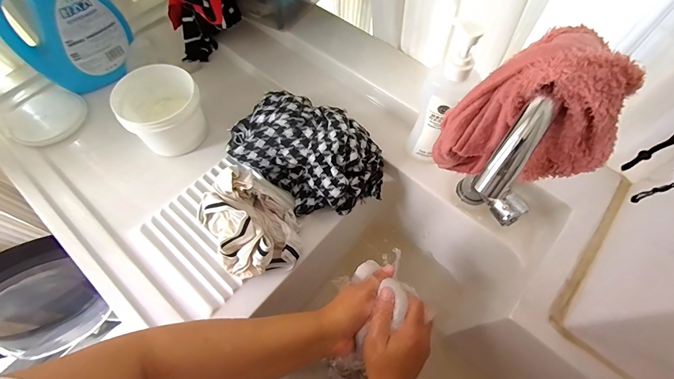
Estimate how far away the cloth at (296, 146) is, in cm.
52.8
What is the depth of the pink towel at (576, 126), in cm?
27.9
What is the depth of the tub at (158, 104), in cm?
57.3
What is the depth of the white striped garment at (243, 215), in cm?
47.2
